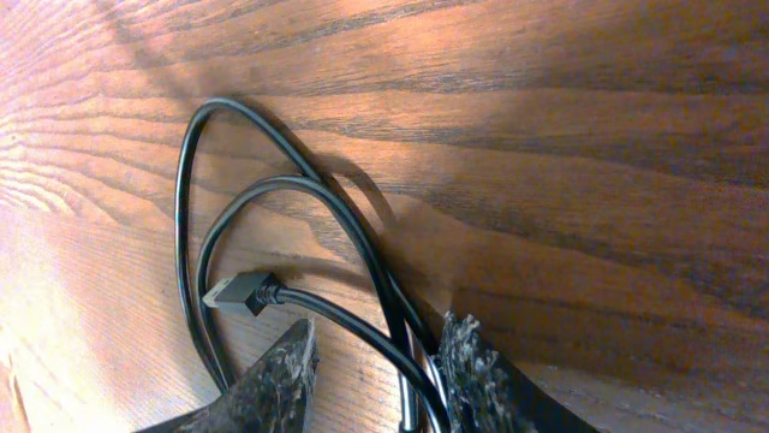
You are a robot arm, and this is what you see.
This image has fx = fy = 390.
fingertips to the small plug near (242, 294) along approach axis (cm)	3.5
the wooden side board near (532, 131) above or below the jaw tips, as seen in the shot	above
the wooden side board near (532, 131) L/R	right
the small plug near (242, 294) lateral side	left
